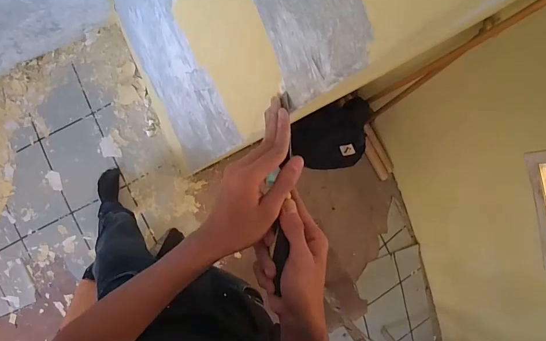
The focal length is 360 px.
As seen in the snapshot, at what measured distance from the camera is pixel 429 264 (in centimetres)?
399.5

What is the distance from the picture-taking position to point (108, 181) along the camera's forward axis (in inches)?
54.40

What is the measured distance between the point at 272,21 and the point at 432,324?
2062mm

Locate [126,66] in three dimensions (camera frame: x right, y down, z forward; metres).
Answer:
(-0.642, -0.471, 1.445)

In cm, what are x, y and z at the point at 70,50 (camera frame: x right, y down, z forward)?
(-89.6, -54.7, 135.3)

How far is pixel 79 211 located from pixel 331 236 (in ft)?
3.771

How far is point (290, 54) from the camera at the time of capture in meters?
0.317

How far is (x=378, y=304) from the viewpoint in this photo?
5.575ft

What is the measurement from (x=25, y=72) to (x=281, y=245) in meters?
1.519

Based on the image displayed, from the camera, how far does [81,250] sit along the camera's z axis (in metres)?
1.338

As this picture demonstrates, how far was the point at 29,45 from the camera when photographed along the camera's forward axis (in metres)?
1.167

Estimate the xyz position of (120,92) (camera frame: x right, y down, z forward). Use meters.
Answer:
(-0.666, -0.349, 1.443)

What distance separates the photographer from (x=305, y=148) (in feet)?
4.995

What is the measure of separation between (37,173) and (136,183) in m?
0.451

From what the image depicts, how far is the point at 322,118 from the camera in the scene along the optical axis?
1.503 meters

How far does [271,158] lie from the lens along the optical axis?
1.139ft
